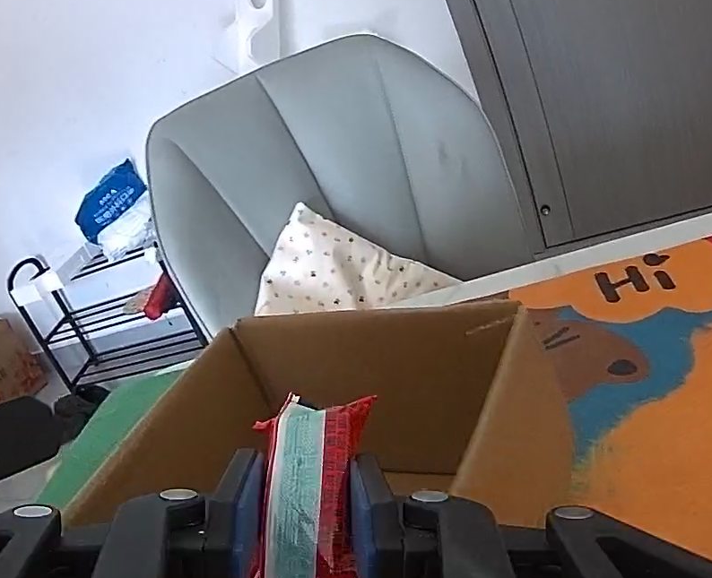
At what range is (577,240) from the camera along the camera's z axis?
192.7cm

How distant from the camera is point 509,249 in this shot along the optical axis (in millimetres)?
891

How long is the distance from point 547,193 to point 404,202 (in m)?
1.08

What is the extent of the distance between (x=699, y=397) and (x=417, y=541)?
0.893 feet

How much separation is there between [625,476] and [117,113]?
75.82 inches

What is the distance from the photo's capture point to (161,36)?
1771mm

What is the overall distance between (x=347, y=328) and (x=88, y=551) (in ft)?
0.71

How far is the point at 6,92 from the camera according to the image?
6.224 feet

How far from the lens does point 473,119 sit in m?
0.84

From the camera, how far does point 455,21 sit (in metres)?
1.67

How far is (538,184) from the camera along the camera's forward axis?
185.8 cm

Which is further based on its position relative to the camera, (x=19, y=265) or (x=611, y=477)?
(x=19, y=265)

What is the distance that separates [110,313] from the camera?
222.2 cm

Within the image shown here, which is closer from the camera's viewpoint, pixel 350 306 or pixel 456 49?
pixel 350 306

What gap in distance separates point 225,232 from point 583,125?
1295 millimetres

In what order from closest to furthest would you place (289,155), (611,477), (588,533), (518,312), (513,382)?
(588,533), (513,382), (518,312), (611,477), (289,155)

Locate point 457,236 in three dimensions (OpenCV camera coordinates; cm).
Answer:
(13.8, -7.2, 90.0)

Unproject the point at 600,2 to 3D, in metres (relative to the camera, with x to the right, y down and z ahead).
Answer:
(0.660, -0.760, 1.589)

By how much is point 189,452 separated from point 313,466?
18.5cm

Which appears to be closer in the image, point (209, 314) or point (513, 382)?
point (513, 382)

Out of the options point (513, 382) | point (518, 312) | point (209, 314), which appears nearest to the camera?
point (513, 382)

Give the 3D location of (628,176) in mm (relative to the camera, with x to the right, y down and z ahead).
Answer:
(788, -324, 1811)

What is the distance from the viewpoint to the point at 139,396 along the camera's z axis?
51.7cm
